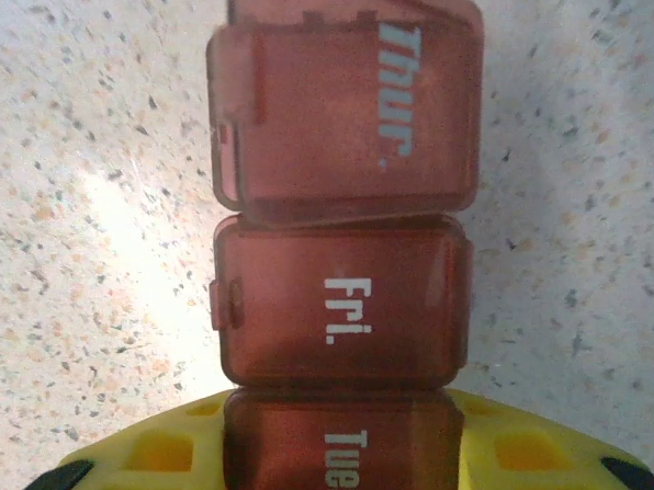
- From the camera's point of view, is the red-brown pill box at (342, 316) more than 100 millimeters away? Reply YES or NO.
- NO.
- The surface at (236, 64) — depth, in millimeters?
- 64 millimeters.
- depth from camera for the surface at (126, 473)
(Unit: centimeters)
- 6 centimeters.
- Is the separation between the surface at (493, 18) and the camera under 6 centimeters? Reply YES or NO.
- NO.
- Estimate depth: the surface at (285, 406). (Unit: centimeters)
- 7 centimeters.
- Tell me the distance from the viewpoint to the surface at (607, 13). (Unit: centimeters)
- 10 centimeters.
